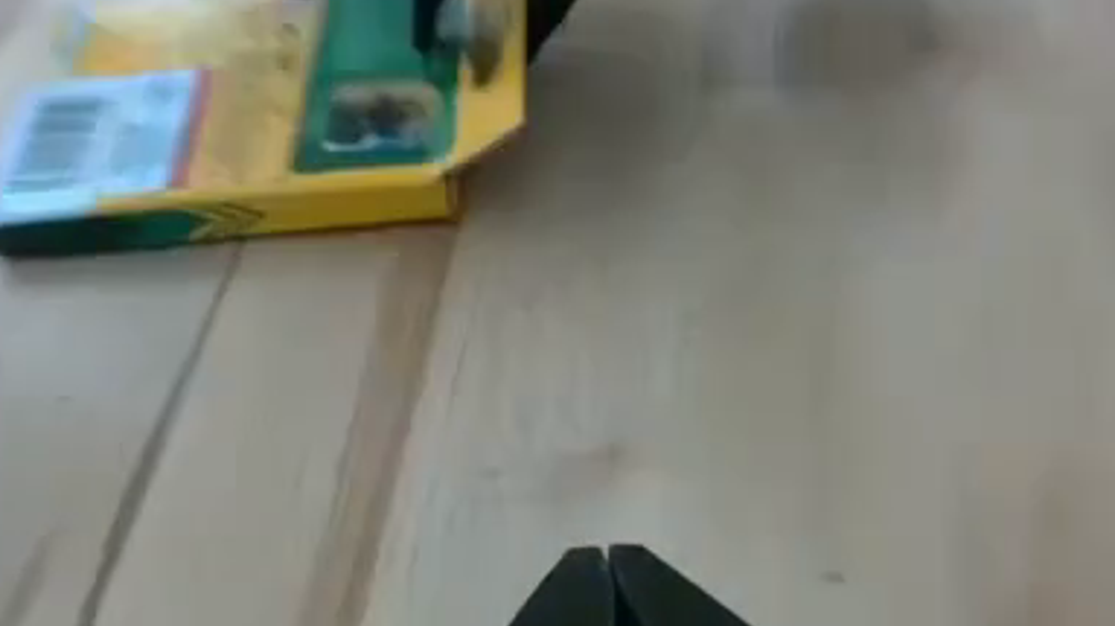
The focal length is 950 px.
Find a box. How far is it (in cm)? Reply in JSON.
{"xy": [245, 117], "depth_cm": 19.1}
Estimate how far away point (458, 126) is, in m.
0.182
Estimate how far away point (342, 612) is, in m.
0.144
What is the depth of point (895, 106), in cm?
18.9
